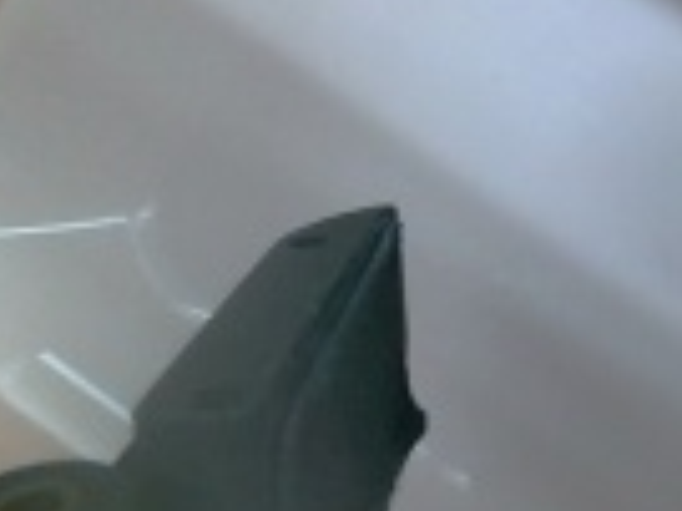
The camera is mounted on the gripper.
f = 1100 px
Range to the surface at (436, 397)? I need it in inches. 7.7
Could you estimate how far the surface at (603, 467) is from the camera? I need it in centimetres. 18.8
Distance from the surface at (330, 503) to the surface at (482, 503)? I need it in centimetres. 11.7
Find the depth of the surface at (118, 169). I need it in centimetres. 21.2
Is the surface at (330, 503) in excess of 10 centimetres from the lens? No
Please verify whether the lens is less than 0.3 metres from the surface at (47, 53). Yes
